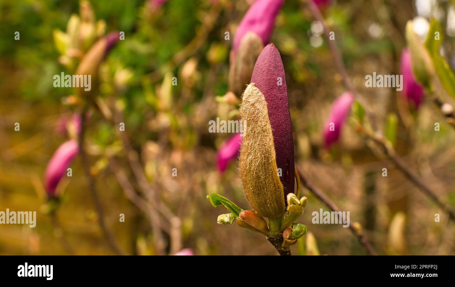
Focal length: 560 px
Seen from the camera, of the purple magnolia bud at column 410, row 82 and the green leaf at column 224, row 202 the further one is the purple magnolia bud.
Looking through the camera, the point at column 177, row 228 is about 19.1 inches away.
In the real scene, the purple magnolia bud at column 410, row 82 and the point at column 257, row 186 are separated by 7.6 inches, point to point.
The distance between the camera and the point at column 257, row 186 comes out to 9.1 inches.
